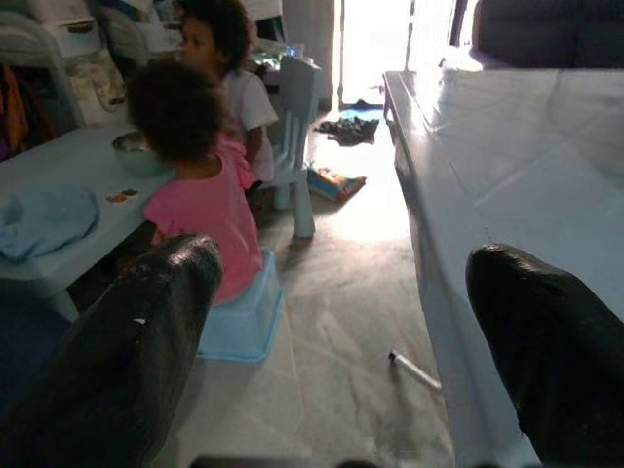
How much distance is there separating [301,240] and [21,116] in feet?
3.015

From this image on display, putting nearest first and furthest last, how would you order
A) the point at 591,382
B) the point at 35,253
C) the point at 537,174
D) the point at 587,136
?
the point at 591,382 < the point at 537,174 < the point at 587,136 < the point at 35,253

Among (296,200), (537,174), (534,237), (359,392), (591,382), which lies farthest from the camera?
(296,200)

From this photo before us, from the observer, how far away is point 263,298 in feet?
3.373

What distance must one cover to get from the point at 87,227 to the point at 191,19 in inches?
22.88

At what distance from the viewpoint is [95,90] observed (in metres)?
1.248

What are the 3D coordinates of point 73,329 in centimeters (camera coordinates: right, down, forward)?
(-3.8, 1.5, 6.2)

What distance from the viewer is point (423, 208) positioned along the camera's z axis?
264mm

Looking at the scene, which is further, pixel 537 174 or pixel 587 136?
pixel 587 136

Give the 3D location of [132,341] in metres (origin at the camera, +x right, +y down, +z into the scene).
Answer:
(-0.027, 0.016, 0.059)

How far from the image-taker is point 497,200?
0.256 m

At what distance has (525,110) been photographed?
488 mm

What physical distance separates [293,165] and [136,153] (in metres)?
0.582

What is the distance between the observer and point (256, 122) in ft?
3.647

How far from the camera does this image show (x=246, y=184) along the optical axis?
0.955 meters

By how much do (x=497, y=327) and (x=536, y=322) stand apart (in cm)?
1.5

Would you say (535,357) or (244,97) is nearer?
(535,357)

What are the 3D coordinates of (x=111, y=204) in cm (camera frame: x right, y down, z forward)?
(-42.3, -6.1, 82.1)

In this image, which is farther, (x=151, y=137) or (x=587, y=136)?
(x=151, y=137)

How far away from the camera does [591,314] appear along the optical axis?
2.57 inches

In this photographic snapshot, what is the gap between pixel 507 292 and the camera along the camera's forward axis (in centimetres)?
8.4

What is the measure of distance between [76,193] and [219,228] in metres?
0.297

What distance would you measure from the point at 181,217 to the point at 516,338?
802 millimetres
